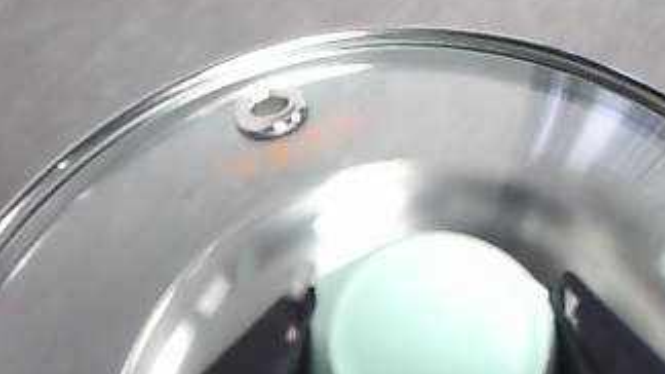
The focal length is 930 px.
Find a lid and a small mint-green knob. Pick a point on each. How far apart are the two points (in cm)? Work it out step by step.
Lid: pixel (310, 155), depth ≈ 17.4 cm
Small mint-green knob: pixel (434, 331), depth ≈ 10.8 cm
Difference in the image plane ≈ 2.8 cm
Depth difference = 17.4 - 10.8 = 6.6 cm
Straight-line distance = sqrt(difference in the image plane^2 + depth difference^2) = sqrt(2.8^2 + 6.6^2) = 7.2 cm
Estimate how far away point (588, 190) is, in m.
0.179
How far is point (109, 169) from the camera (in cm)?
16.5
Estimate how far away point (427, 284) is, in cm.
11.2
